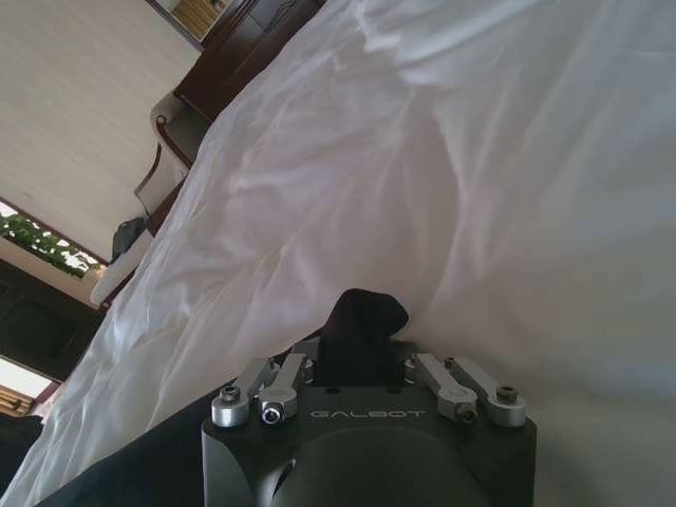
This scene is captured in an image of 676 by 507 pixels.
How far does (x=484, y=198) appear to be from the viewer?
0.672 ft

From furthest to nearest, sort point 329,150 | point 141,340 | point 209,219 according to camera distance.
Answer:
point 209,219, point 141,340, point 329,150

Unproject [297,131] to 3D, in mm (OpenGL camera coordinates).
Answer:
(-46, 159, -522)

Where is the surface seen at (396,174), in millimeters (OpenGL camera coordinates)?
(44, 58, -291)

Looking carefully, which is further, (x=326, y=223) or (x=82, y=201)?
(x=82, y=201)

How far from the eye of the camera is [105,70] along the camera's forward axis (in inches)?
125.66

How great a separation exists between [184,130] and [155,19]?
868mm

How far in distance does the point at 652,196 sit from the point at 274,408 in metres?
0.141

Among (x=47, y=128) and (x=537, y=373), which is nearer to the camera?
(x=537, y=373)

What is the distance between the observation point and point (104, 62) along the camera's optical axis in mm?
3161

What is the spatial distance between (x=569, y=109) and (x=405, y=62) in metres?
0.268

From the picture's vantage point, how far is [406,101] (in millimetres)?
378

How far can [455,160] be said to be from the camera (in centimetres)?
24.5

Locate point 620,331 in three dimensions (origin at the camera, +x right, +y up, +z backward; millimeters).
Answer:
(87, -22, -124)

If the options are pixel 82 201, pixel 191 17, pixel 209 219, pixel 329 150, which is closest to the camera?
pixel 329 150

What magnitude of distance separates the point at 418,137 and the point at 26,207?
15.097 ft

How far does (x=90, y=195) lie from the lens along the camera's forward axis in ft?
12.451

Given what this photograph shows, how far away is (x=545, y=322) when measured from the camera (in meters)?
0.144

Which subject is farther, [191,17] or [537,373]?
[191,17]

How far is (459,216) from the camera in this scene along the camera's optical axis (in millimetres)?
211

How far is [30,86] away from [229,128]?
326.6 centimetres

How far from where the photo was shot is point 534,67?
0.227 meters

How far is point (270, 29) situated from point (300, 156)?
2.622 meters
